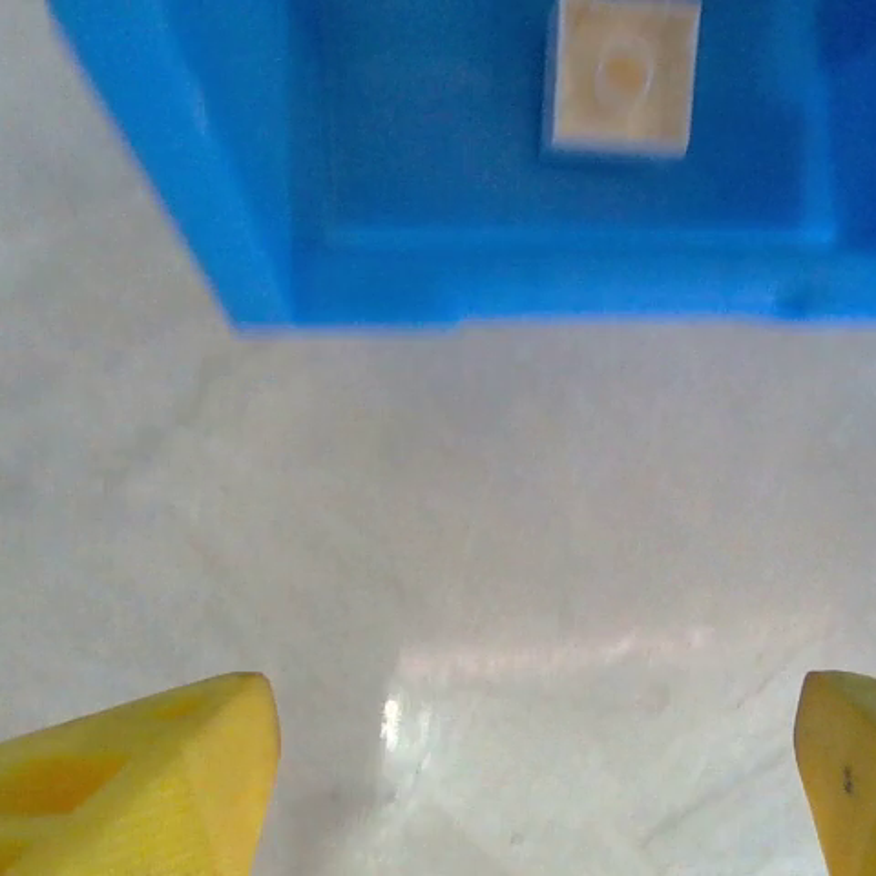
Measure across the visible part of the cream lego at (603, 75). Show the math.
Real size ≈ 3.2 cm
Edge pixels: (551, 73), (693, 80)
Size in the image = √((693 - 551)² + (80 - 73)²) = 142 px
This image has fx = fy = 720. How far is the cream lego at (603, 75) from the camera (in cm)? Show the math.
Depth = focal length × real size / size in the image = 720 × 3.2 / 142 = 16.2 cm
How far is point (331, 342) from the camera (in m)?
0.188
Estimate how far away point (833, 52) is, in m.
0.180
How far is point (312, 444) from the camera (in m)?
0.193
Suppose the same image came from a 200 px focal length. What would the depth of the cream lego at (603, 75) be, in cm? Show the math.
Depth = focal length × real size / size in the image = 200 × 3.2 / 142 = 4.5 cm
